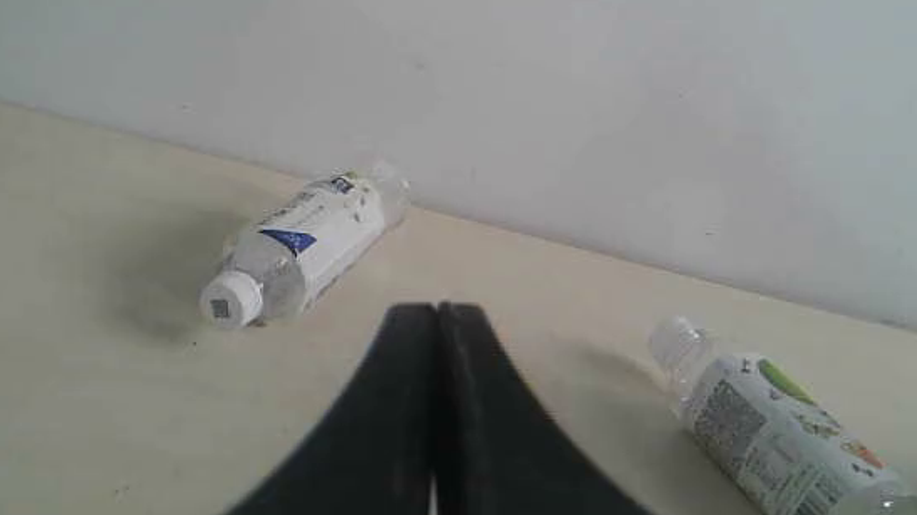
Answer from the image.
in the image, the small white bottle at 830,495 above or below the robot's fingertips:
Below.
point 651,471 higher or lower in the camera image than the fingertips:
Lower.
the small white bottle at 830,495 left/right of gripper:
Right.
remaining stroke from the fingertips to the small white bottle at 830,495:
26 centimetres.
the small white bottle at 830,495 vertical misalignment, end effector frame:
Down: 27 centimetres.
